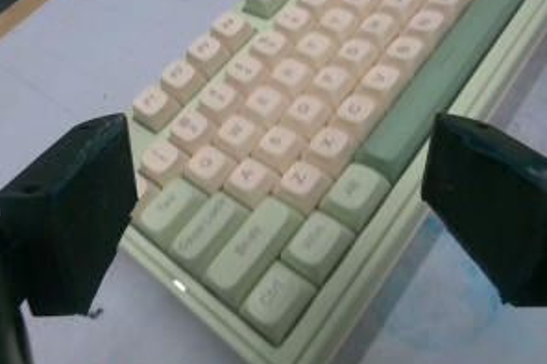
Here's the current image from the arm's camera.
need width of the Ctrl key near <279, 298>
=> Approx. 1.7 centimeters
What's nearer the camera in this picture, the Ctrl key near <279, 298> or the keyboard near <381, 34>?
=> The Ctrl key
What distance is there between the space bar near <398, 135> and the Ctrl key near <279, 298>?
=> Approx. 7.4 centimeters
